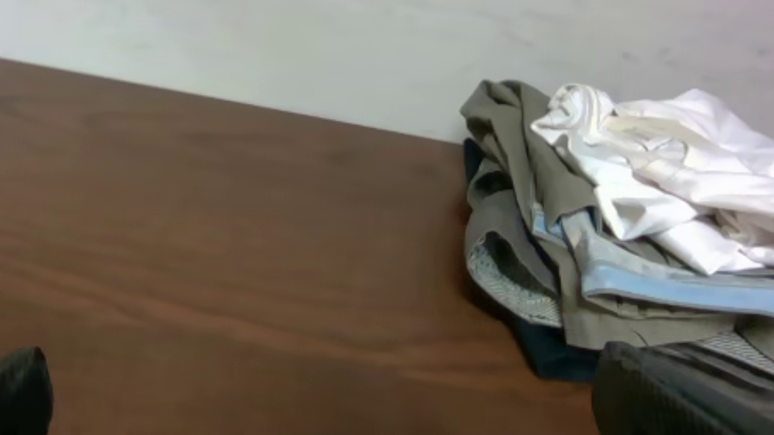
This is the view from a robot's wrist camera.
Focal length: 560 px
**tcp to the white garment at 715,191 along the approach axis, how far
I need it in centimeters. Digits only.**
22.3

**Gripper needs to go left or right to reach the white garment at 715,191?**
right

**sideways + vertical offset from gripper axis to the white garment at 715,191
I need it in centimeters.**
23.3 right; 6.4 down

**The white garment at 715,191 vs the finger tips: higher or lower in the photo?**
higher

